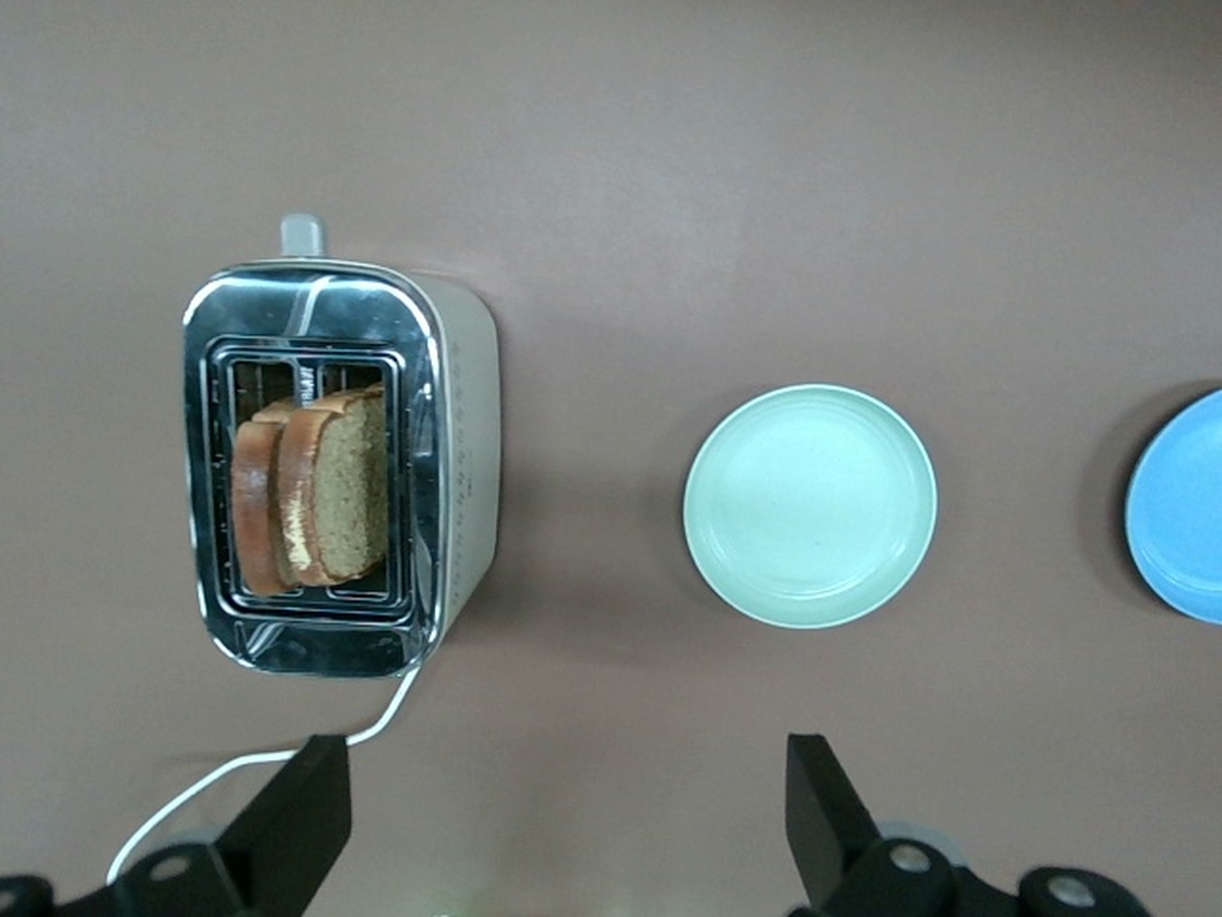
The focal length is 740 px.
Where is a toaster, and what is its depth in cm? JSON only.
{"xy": [463, 440], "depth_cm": 46.1}
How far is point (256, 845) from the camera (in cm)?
11.4
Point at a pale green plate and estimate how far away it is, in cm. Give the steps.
Position in the image: (812, 505)
Edge pixels: (682, 507), (936, 507)
Size in pixels = 936 − 682 = 254 px
Real size ≈ 20.1 cm
Depth = focal length × real size / size in pixels = 740 × 20.1 / 254 = 58.6 cm
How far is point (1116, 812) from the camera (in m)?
0.649
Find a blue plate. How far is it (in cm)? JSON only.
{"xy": [1184, 505], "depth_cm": 58.8}
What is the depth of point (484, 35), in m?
0.544
